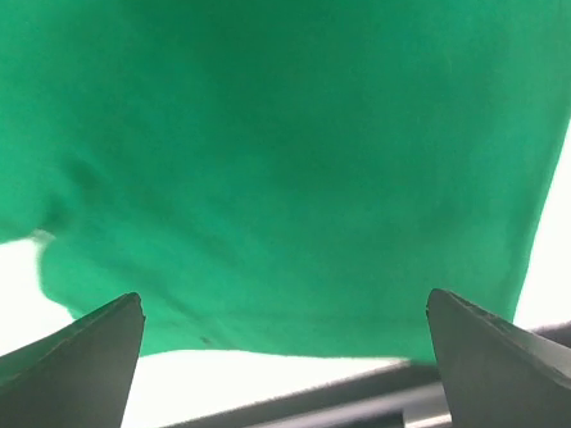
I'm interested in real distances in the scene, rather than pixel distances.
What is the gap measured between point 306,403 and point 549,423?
6.75 inches

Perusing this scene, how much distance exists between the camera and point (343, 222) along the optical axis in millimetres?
171

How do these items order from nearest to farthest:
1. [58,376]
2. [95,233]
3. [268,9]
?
[58,376] → [268,9] → [95,233]

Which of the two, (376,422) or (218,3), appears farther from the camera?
(376,422)

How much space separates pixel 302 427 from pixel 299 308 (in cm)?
8.4

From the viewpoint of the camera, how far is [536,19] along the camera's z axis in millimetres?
132

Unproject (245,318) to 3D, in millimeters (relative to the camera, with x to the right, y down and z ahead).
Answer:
(-15, 42, 199)

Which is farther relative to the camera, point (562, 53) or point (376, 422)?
point (376, 422)

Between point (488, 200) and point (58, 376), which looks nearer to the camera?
point (58, 376)

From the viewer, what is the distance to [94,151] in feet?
0.545

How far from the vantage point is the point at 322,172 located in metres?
0.161

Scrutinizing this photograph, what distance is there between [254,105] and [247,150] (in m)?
0.015

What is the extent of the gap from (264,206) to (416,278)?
2.45 inches

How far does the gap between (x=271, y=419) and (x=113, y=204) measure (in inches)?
5.45

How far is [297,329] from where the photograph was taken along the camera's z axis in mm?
200

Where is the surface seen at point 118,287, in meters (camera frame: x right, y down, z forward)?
(-0.065, 0.029, 0.194)

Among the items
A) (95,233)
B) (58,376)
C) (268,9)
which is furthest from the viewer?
(95,233)

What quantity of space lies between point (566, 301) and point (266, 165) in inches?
4.86

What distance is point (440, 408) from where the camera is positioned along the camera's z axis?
22.2 centimetres

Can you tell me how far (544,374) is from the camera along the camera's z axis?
0.080m

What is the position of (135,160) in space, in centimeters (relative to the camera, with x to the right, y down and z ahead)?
(-4.9, -1.8, 16.6)

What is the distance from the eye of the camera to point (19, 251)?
197mm

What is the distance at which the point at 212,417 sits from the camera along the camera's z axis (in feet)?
0.820
